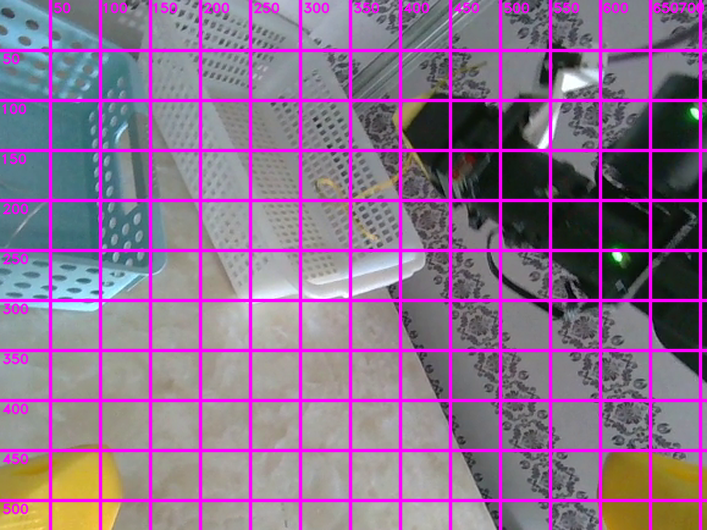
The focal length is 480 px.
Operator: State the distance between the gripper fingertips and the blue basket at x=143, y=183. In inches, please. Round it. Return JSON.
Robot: {"result_in": 12}
